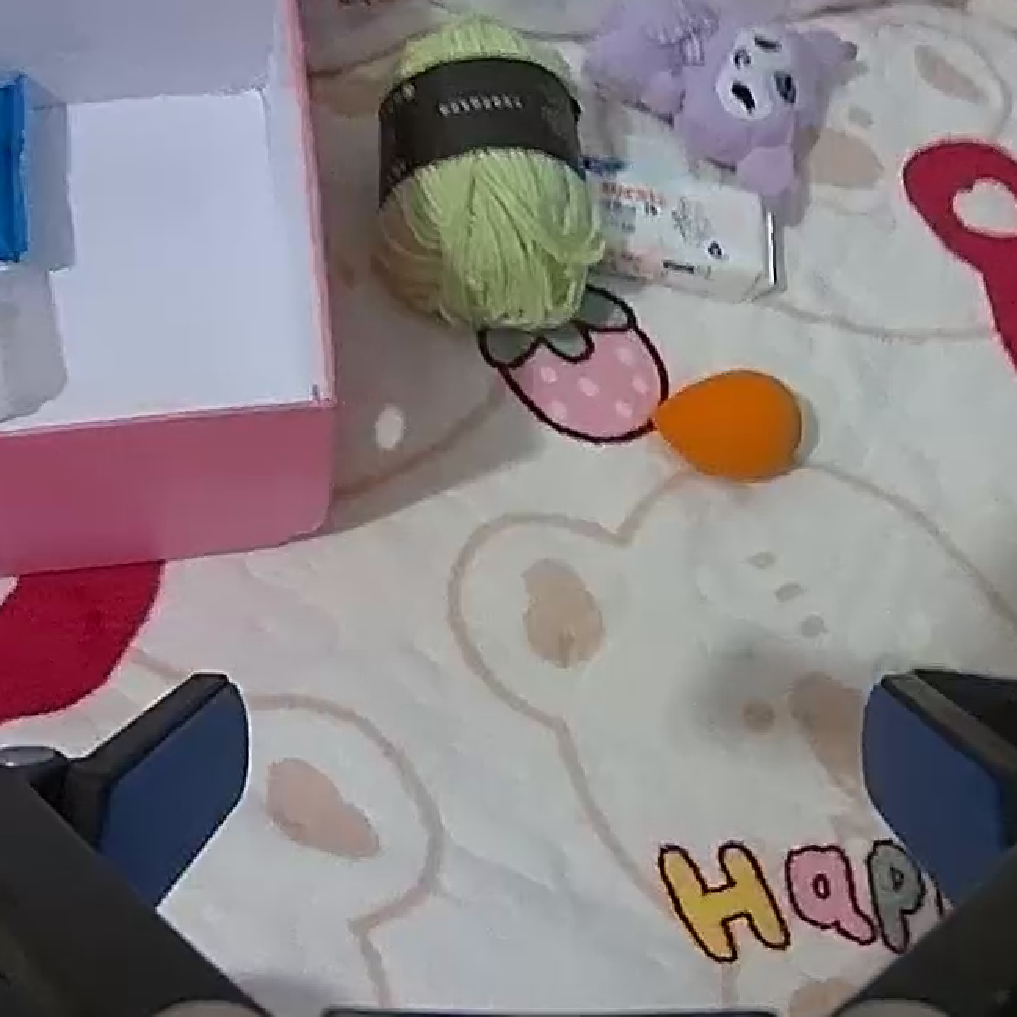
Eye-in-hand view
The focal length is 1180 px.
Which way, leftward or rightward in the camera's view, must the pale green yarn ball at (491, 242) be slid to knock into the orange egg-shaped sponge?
rightward
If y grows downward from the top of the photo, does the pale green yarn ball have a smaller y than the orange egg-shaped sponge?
yes
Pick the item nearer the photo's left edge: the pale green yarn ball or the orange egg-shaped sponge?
the pale green yarn ball
